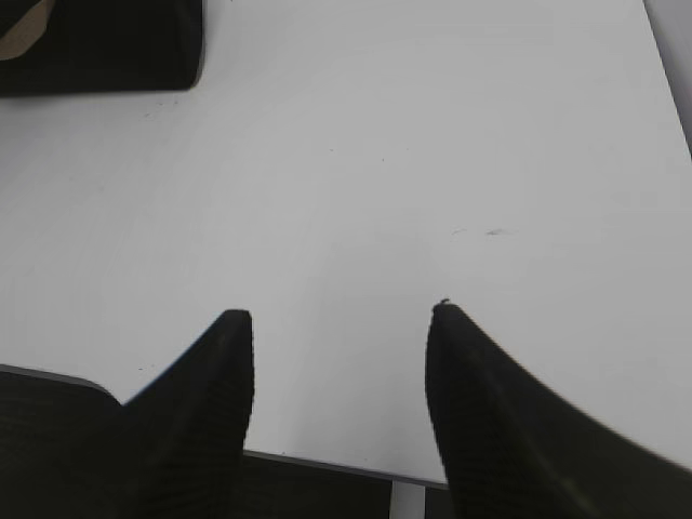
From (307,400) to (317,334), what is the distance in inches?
1.68

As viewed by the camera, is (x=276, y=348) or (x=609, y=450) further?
(x=276, y=348)

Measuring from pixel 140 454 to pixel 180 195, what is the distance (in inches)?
13.86

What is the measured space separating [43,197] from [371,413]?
283 millimetres

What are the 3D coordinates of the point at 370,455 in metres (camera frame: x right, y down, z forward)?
(0.013, 0.125, 0.308)

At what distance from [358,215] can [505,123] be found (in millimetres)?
159

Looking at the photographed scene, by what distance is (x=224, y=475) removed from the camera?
0.305 ft

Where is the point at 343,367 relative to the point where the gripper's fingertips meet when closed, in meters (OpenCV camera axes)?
(-0.002, 0.055, 0.214)

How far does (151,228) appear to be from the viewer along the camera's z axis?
0.383 m

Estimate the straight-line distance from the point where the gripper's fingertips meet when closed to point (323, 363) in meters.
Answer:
0.222

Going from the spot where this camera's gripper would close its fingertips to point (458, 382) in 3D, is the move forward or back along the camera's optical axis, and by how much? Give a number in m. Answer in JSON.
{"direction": "back", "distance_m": 0.024}

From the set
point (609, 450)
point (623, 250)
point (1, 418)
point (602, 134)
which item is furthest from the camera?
point (602, 134)

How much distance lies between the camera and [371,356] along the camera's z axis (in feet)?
1.115

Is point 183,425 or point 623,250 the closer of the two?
point 183,425

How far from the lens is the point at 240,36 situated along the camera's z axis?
1.615 feet

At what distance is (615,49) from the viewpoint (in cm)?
50.4

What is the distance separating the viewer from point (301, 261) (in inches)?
14.72

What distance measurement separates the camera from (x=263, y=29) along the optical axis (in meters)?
0.498

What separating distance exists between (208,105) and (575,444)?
429 mm

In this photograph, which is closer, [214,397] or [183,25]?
[214,397]

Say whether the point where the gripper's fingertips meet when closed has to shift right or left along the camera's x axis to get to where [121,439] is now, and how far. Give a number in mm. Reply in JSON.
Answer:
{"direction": "left", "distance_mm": 29}

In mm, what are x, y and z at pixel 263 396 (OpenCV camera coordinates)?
(-52, 95, 324)

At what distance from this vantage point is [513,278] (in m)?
0.374

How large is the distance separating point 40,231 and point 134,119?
117 millimetres

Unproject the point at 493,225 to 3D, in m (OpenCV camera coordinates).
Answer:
(0.108, -0.011, 0.397)

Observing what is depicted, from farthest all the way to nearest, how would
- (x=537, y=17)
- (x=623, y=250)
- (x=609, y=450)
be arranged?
(x=537, y=17), (x=623, y=250), (x=609, y=450)

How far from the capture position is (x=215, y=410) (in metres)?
0.086
